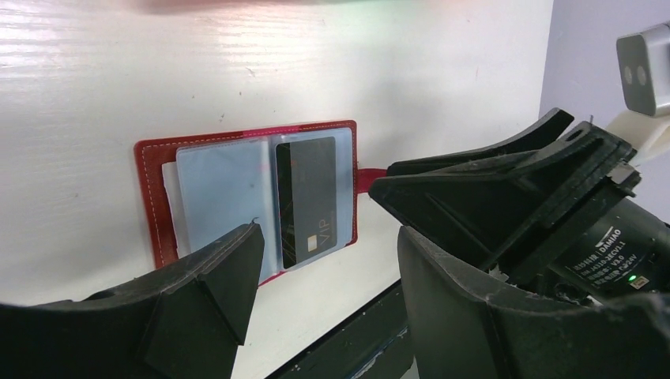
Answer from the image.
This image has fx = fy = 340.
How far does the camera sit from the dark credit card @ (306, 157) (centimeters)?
About 23.3 cm from the camera.
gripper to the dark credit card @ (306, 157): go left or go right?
For the dark credit card @ (306, 157), it's left.
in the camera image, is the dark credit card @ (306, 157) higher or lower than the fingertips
The dark credit card @ (306, 157) is higher in the camera image.
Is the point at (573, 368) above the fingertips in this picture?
No.
